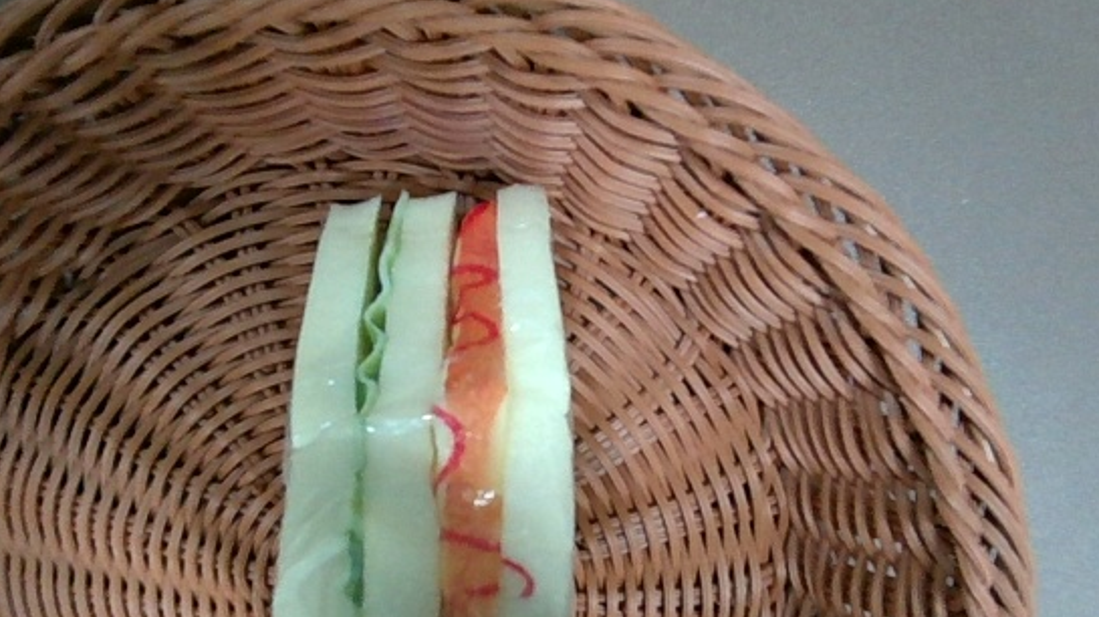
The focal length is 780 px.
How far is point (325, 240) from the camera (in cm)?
16.4
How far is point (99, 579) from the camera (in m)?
0.21
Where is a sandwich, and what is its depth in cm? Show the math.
Location: (426, 527)
Endpoints: (285, 507), (573, 507)
Size in pixels = 573 - 285 = 288 px
Physical size ~ 4.7 cm
Distance = focal length * physical size / size in pixels = 780 * 4.7 / 288 = 12.7 cm
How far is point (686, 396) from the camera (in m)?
0.19
